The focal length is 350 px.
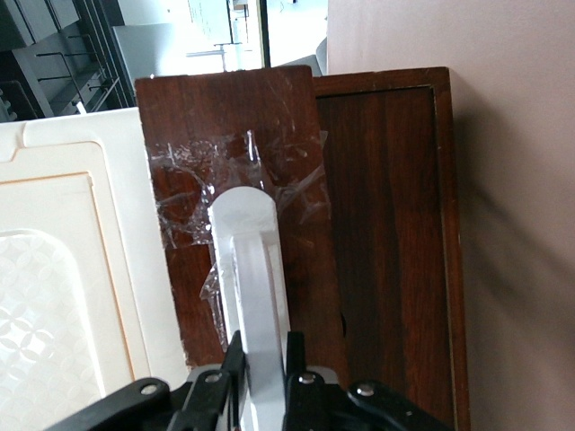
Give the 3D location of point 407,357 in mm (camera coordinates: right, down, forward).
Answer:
(94, 110, 278)

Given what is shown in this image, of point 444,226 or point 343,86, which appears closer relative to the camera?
point 343,86

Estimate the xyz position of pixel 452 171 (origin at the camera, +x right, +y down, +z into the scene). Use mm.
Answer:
(121, -36, 259)

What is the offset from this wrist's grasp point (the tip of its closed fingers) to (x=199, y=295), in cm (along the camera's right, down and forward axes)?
(-3.2, -1.6, 0.5)

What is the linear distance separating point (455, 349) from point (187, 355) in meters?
0.218

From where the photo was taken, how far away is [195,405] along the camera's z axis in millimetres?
97

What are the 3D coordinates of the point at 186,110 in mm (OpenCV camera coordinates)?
(-47, -49, 156)

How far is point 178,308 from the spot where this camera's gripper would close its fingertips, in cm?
4.3

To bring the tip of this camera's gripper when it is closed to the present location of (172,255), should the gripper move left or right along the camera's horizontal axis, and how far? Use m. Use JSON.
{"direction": "left", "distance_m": 0.044}

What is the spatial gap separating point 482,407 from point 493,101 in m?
0.233

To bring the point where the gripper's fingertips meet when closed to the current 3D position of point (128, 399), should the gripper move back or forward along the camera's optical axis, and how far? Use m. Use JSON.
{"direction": "back", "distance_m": 0.062}

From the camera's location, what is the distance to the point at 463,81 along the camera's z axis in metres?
0.236

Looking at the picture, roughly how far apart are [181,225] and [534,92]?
0.633ft

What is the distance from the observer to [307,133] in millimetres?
167

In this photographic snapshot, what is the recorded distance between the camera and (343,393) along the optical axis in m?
0.114

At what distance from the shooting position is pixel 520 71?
0.616 feet

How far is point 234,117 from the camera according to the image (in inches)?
6.29

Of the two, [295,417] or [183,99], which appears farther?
[183,99]

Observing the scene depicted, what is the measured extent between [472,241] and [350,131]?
0.398ft

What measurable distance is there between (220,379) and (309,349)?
0.077 meters

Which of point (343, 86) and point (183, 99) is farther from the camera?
point (343, 86)

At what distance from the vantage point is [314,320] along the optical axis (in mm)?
180

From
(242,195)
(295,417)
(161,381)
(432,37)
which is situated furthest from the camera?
(432,37)

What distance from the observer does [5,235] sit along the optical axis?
0.223 metres

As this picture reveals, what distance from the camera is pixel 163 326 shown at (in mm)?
247

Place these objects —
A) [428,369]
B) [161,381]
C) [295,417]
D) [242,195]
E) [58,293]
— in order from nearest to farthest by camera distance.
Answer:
[295,417]
[161,381]
[242,195]
[58,293]
[428,369]

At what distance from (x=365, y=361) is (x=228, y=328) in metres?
0.155
